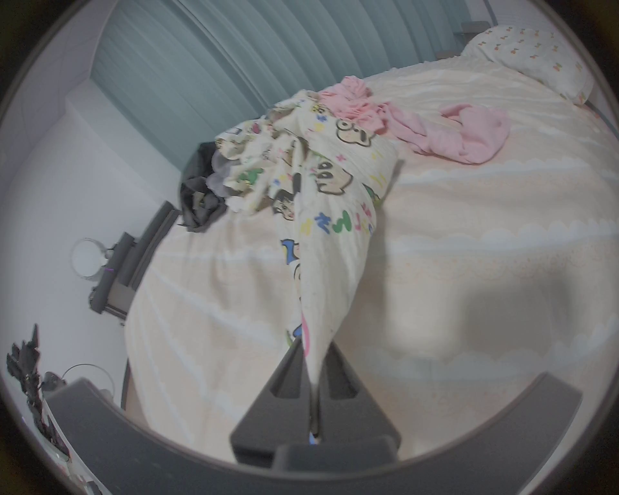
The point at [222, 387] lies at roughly 0.113 m from the camera.
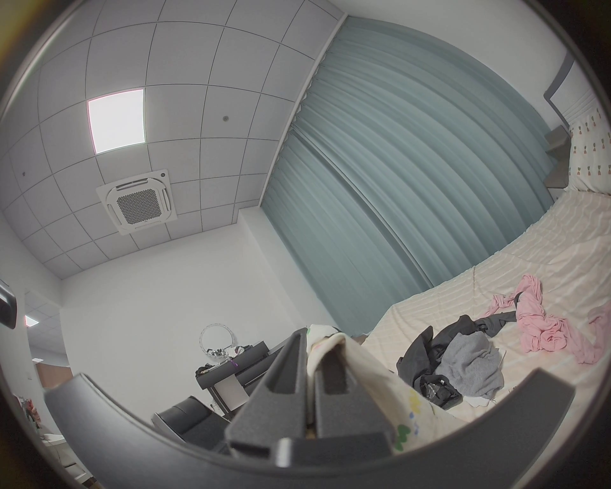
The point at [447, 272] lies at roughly 1.156 m from the camera.
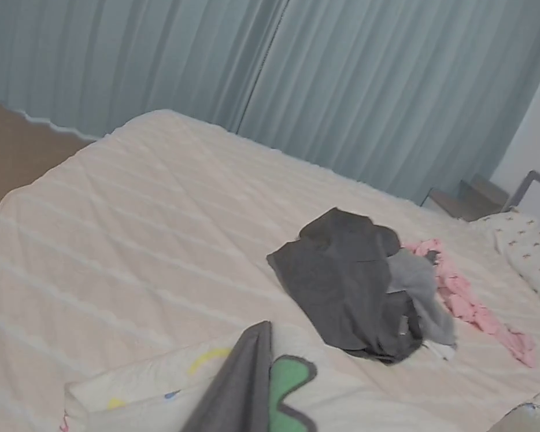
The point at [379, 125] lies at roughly 1.543 m from the camera.
